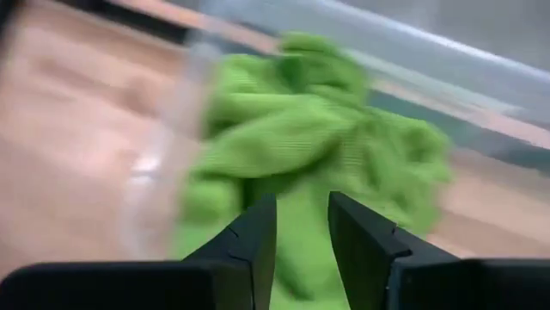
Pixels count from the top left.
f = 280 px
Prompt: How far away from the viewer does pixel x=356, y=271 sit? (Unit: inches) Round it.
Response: 3 inches.

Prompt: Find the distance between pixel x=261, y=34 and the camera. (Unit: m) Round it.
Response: Somewhere near 0.31 meters.

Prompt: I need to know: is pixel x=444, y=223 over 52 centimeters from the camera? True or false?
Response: False.

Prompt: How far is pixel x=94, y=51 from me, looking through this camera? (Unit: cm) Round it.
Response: 34 centimeters.

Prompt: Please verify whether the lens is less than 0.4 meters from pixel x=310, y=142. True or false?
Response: True.

